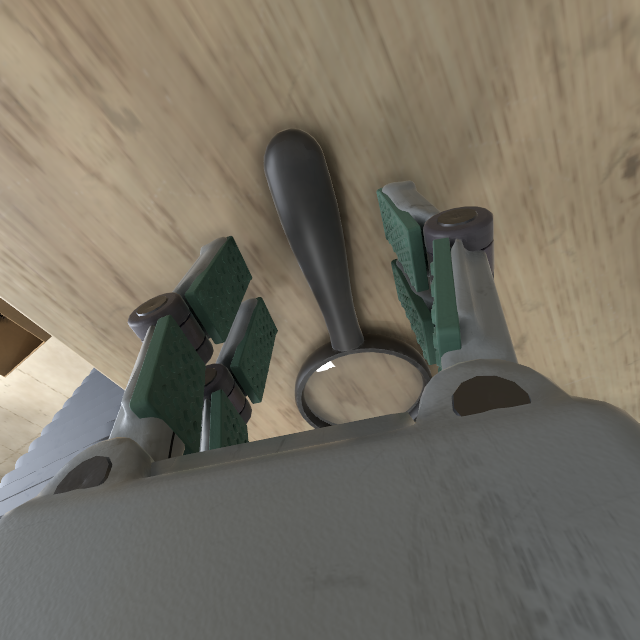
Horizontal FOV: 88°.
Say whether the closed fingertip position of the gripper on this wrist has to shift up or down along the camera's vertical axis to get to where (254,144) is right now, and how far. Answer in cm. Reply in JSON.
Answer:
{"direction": "up", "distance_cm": 5.8}

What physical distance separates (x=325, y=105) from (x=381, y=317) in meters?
0.103

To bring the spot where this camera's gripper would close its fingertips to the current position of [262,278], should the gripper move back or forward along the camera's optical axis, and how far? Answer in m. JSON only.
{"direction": "forward", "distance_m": 0.040}

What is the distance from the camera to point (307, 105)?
126mm

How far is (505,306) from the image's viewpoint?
0.583 feet

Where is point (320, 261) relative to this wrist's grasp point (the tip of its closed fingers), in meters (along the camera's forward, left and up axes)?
(0.016, 0.000, 0.013)

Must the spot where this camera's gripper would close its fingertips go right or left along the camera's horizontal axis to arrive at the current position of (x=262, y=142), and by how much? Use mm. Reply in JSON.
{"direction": "left", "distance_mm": 24}

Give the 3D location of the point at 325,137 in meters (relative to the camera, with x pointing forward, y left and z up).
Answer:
(0.132, -0.002, 0.073)

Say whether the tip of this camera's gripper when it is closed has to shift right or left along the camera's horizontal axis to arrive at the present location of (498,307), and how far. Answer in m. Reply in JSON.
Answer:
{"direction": "right", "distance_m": 0.032}

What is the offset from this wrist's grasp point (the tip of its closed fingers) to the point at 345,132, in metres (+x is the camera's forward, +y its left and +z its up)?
(0.003, -0.010, 0.062)

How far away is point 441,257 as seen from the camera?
0.069 metres

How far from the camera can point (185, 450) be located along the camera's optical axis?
2.72 inches

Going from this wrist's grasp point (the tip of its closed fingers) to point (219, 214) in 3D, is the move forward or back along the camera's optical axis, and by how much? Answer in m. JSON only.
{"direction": "forward", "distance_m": 0.021}

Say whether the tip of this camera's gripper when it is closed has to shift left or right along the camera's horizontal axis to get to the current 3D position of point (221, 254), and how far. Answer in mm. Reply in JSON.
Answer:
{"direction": "left", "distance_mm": 36}

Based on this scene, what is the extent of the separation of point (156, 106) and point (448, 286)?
0.435 ft

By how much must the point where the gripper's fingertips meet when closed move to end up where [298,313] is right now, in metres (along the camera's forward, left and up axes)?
(0.052, 0.012, -0.009)

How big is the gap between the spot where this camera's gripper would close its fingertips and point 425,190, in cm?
6.5

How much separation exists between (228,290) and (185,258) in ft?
0.197

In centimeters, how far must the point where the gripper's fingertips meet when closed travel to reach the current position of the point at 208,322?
4.6

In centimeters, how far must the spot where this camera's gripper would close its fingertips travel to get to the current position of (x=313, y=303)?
4.9
